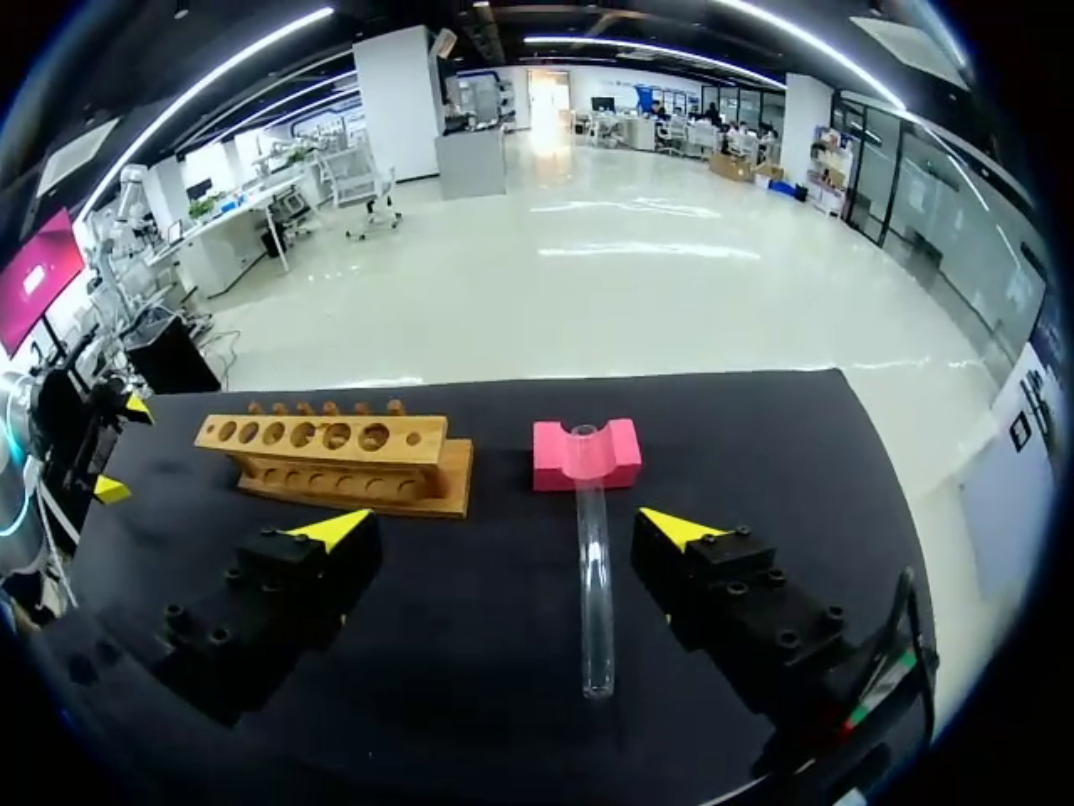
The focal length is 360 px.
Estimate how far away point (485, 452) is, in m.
0.30
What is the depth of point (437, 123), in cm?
355.8
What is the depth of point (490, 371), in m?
1.54
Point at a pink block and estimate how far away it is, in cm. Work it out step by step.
Location: (568, 460)
Edge pixels: (534, 457), (640, 453)
Size in the image = sqrt((640 - 534)^2 + (457 - 453)^2) = 106 px
True size: about 7.7 cm
Depth = focal length * true size / size in the image = 360 * 7.7 / 106 = 26.2 cm
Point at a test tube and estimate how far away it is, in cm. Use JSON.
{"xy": [594, 558], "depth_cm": 23.0}
